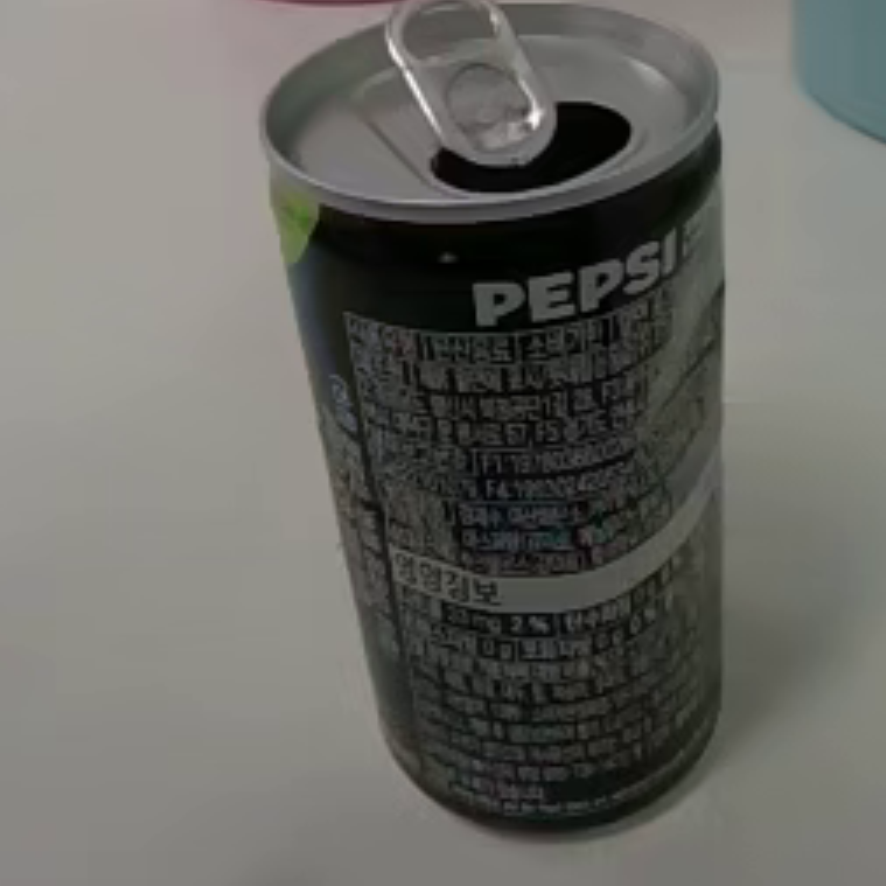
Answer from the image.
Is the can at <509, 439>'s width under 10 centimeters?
yes
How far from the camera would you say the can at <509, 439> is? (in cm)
15.1 centimeters
